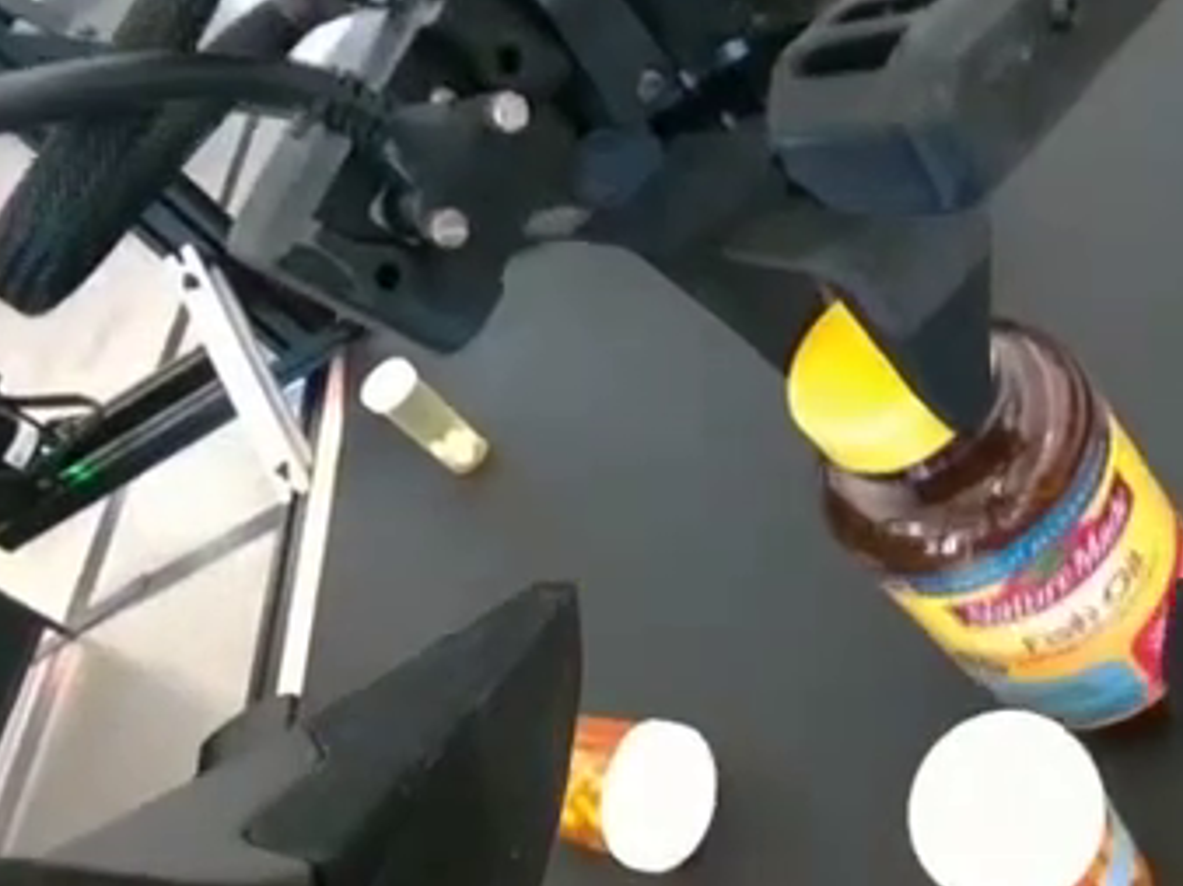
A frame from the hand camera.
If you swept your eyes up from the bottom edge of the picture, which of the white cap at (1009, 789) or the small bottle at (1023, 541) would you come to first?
The white cap
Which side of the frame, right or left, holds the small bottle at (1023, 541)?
Right
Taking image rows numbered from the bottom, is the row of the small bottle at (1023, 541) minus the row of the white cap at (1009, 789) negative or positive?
Positive
